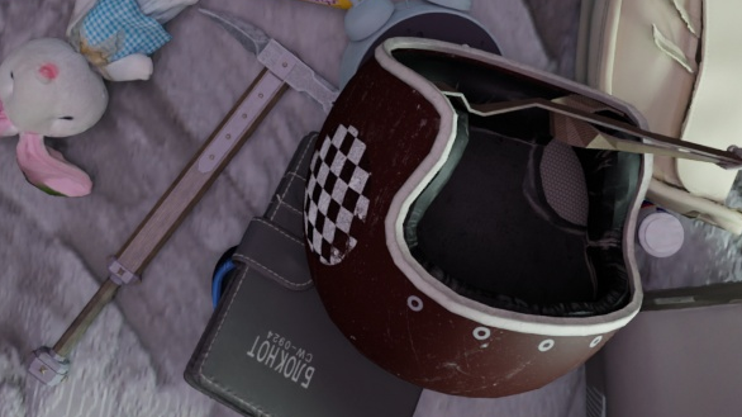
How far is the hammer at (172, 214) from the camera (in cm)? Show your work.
Opposite edges: (315, 71), (27, 369)
Physical size across the view ≈ 31.6 cm
Size in pixels = √((315 − 27)² + (369 − 71)²) = 414 px
Focal length ≈ 1160 px
Depth = focal length × physical size ÷ size in pixels = 1160 × 31.6 ÷ 414 = 88.5 cm
